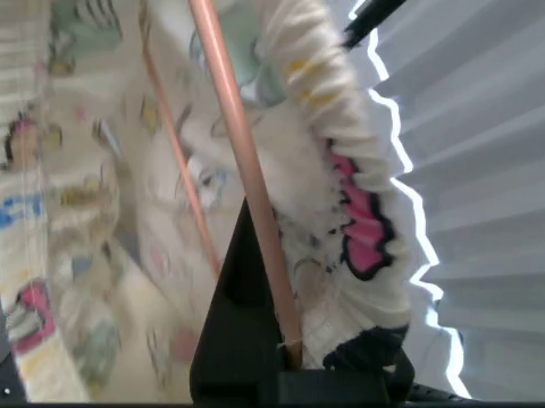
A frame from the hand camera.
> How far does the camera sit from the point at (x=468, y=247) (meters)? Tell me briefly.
Depth: 1.32 m.
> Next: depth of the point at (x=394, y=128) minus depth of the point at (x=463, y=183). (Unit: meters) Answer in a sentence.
The gap is 0.23 m.
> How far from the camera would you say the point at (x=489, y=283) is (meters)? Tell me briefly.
Roughly 1.25 m from the viewpoint.
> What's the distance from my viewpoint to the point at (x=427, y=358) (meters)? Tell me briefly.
1.40 m or so.
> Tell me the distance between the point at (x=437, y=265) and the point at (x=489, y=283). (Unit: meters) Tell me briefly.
Somewhere around 0.21 m.
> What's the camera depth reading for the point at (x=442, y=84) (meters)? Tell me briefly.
Roughly 1.31 m.
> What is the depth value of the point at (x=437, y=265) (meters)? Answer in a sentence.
I'd estimate 1.43 m.
